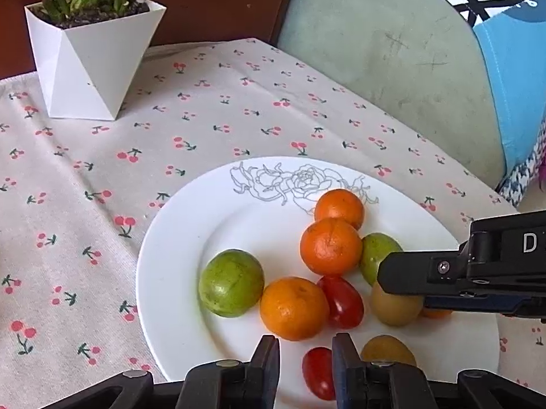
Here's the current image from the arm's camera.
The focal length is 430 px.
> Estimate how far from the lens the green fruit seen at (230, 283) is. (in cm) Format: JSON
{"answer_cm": 18.7}
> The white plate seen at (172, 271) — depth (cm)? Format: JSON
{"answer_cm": 20.2}
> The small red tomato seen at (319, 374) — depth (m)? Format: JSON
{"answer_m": 0.181}
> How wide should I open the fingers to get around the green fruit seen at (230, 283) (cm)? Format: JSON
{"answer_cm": 3.0}
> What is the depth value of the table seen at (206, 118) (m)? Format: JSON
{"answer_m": 0.323}
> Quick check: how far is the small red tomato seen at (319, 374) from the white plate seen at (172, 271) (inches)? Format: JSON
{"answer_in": 3.4}
